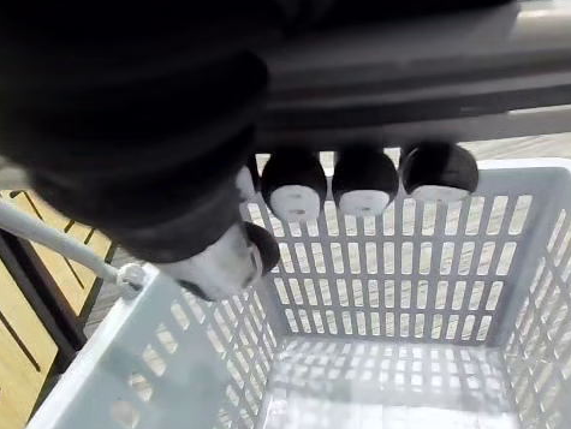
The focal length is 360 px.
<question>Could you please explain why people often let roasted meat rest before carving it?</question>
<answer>Resting helps the meat hold on to its juices when it is cut.</answer>
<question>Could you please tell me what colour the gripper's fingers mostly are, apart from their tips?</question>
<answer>Mostly black</answer>
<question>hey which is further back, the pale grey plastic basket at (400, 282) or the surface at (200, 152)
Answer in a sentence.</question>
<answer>The pale grey plastic basket at (400, 282) is deeper.</answer>
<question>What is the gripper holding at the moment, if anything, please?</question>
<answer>It doesn't appear to be holding anything</answer>
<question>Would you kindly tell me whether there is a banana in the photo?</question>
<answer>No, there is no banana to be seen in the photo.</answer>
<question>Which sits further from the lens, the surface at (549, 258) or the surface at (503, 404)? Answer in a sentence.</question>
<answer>That would be the surface at (503, 404).</answer>
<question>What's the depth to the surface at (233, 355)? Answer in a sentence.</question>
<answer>I'd say 296 mm.</answer>
